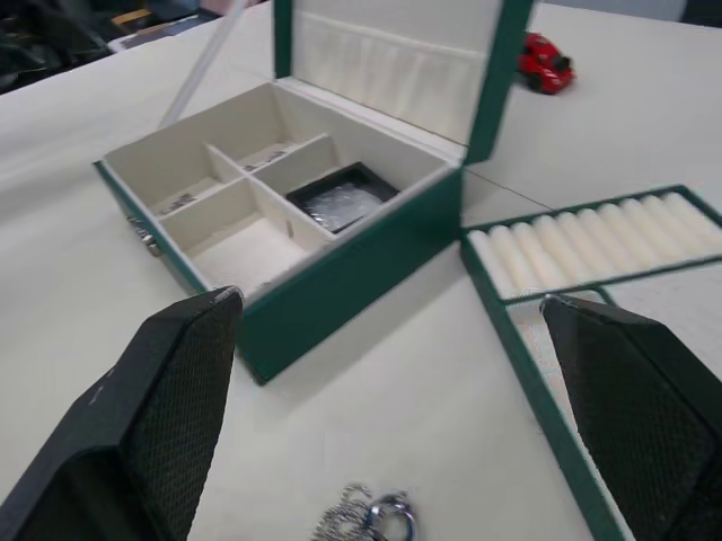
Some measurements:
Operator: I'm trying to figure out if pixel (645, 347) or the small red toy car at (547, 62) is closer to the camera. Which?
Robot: pixel (645, 347)
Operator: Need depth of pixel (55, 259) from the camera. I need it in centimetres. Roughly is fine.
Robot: approximately 35 cm
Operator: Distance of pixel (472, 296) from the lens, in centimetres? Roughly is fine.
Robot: approximately 27 cm
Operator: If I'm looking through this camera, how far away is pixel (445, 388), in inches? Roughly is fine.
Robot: approximately 9 in
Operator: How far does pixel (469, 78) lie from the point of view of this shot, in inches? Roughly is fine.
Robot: approximately 11 in
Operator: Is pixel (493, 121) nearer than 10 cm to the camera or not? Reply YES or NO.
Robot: NO
